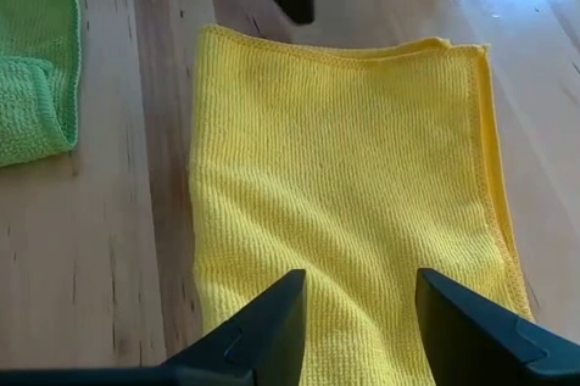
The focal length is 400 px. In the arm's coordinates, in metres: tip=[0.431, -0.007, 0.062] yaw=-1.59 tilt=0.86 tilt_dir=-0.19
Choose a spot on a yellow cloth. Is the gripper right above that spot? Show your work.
Yellow cloth: pixel (346, 180)
Spot straight below the gripper: (320, 334)
Error right in the image: about 0.012 m
Error up in the image: about 0.079 m
Image right, in the arm's axes = (cos(yaw), sin(yaw)) = (cos(-1.59), sin(-1.59)) = (-0.019, -1.000)
Image up, in the arm's axes = (-sin(yaw), cos(yaw)) = (1.000, -0.019)
Move = error right * image right + error up * image up = 0.012 * (-0.019, -1.000) + 0.079 * (1.000, -0.019) = (0.079, -0.014) m
Target = tip + move = (0.431, -0.007) + (0.079, -0.014) = (0.510, -0.021) m
Length of the move = sqrt(0.079^2 + (-0.014)^2) = 0.080 m
Lined up (within 0.02 m)? 0.080 >= 0.02, so no
